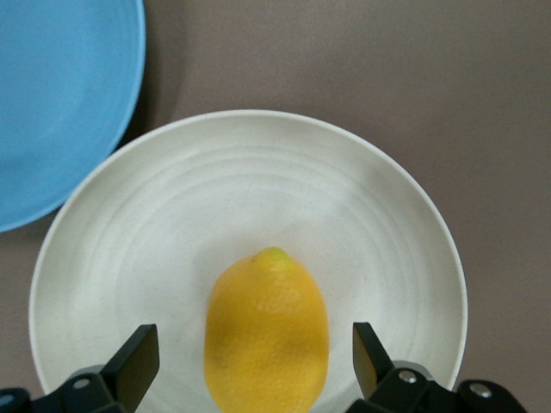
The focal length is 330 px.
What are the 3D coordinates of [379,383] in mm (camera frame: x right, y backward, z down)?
(34, -111, 59)

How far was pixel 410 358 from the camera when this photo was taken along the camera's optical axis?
0.184m

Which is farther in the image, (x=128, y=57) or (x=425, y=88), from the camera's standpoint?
(x=425, y=88)

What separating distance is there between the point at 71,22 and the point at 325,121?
0.137 metres

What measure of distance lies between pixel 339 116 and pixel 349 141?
0.037m

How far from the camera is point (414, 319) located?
18.3 centimetres

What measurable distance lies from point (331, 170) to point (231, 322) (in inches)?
3.53

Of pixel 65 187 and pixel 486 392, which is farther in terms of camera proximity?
pixel 65 187

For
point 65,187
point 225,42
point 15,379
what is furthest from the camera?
point 15,379

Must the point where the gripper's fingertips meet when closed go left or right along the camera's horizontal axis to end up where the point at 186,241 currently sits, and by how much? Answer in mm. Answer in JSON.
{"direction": "left", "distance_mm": 37}

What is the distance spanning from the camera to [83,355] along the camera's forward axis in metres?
0.172

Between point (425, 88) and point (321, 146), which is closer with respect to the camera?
point (321, 146)

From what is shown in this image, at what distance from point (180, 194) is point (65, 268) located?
65mm

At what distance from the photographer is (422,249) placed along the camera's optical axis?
0.171 metres

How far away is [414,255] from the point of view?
0.572 feet

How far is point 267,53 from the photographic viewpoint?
0.596 ft

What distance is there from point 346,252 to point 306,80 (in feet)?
0.321

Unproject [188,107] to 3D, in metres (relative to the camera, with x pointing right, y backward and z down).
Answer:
(-0.049, -0.183, -0.055)

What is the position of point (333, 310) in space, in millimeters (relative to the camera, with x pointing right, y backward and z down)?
(32, -189, 58)

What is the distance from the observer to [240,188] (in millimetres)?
175

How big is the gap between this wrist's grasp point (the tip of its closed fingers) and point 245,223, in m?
0.054

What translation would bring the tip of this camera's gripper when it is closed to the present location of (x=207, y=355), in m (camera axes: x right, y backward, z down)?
(-0.024, -0.002, 0.014)

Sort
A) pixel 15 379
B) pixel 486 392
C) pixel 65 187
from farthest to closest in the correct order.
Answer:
pixel 15 379, pixel 65 187, pixel 486 392

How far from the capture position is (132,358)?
4.83 inches

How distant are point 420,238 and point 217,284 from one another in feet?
0.354

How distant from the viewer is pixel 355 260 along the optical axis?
0.604ft

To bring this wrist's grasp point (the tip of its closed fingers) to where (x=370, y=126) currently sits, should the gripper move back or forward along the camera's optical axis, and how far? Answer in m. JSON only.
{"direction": "forward", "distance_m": 0.025}
